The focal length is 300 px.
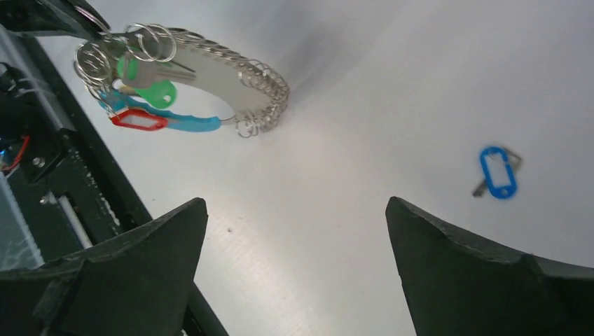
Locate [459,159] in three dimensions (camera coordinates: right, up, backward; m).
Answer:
(0.151, 0.009, -0.284)

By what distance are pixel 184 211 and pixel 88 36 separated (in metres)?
0.13

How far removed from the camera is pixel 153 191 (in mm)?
369

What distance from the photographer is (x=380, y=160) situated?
11.96 inches

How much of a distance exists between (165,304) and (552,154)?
12.64 inches

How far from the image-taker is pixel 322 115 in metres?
0.33

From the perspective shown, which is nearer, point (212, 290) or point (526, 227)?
point (526, 227)

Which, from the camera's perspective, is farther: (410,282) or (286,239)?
(286,239)

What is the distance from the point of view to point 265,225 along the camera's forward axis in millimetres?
324

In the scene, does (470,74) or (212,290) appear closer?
(470,74)

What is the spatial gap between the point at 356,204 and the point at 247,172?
0.12 m

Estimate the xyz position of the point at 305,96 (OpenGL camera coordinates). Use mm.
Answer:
(6, 80, -338)

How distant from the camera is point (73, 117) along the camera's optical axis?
0.43 meters

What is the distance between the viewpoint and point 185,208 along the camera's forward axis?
122 millimetres

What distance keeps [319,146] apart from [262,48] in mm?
145

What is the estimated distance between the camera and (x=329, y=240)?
0.30 metres

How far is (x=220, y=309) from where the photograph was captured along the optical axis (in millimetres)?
321
